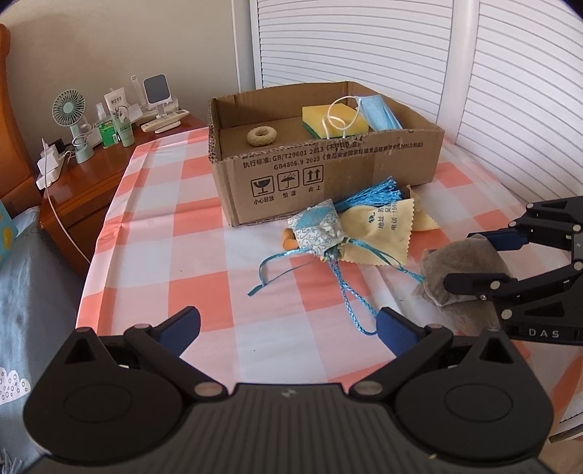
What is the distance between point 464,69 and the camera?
0.33m

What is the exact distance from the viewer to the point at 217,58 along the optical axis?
80.4 cm

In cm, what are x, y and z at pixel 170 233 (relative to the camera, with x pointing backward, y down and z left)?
(-26.5, -1.2, 12.3)

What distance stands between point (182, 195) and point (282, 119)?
0.761ft

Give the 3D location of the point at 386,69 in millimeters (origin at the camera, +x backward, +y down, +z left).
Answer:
(-499, -402, -226)

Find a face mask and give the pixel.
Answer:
[379, 113]

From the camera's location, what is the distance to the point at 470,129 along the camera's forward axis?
1.276 feet

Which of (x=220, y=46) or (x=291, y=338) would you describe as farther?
(x=220, y=46)

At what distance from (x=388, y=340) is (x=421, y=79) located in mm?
563

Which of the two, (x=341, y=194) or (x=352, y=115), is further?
(x=352, y=115)

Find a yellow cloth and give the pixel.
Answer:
(379, 233)

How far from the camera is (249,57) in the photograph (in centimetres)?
84.7

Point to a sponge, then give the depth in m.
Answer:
(333, 117), 0.318 m

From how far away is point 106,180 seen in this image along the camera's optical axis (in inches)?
18.59

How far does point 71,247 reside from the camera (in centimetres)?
47.6

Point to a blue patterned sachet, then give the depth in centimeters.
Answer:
(319, 230), 21.8 centimeters

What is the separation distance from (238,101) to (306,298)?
13.50 inches

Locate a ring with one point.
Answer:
[261,136]

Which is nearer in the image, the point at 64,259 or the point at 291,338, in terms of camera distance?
the point at 291,338

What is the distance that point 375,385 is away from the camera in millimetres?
58

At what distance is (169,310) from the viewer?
0.20 meters

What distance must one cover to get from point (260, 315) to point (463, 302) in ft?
0.52
